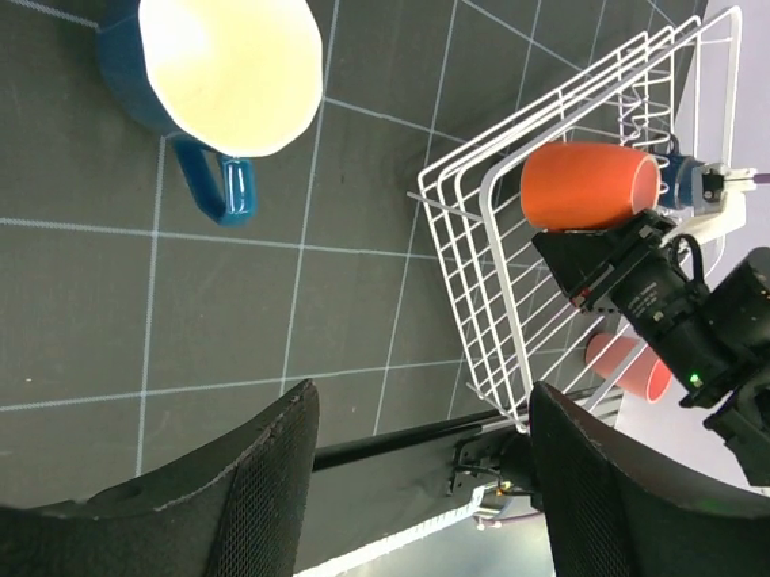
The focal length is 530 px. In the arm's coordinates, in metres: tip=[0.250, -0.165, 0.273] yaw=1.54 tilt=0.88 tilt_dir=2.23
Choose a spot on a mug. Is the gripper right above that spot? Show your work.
Mug: at (221, 75)
Where the gripper would land: (136, 248)
Error right in the image ~ 0.018 m
Error up in the image ~ 0.092 m
Image right, in the arm's axes = (cos(yaw), sin(yaw)) = (cos(1.54), sin(1.54)) = (0.031, 1.000)
Image up, in the arm's axes = (-sin(yaw), cos(yaw)) = (-1.000, 0.031)
Move = error right * image right + error up * image up = 0.018 * (0.031, 1.000) + 0.092 * (-1.000, 0.031) = (-0.091, 0.021) m
Target = tip + move = (0.250, -0.165) + (-0.091, 0.021) = (0.159, -0.144) m
Length of the move = sqrt((-0.091)**2 + 0.021**2) = 0.093 m
Lined up (within 0.02 m)? 0.093 >= 0.02, so no
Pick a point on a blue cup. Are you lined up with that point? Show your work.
Blue cup: at (231, 203)
Where the gripper would land: (136, 248)
Error right in the image ~ 0.020 m
Error up in the image ~ 0.036 m
Image right, in the arm's axes = (cos(yaw), sin(yaw)) = (cos(1.54), sin(1.54)) = (0.031, 1.000)
Image up, in the arm's axes = (-sin(yaw), cos(yaw)) = (-1.000, 0.031)
Move = error right * image right + error up * image up = 0.020 * (0.031, 1.000) + 0.036 * (-1.000, 0.031) = (-0.035, 0.021) m
Target = tip + move = (0.250, -0.165) + (-0.035, 0.021) = (0.215, -0.144) m
Length of the move = sqrt((-0.035)**2 + 0.021**2) = 0.041 m
Lined up (within 0.02 m)? 0.041 >= 0.02, so no
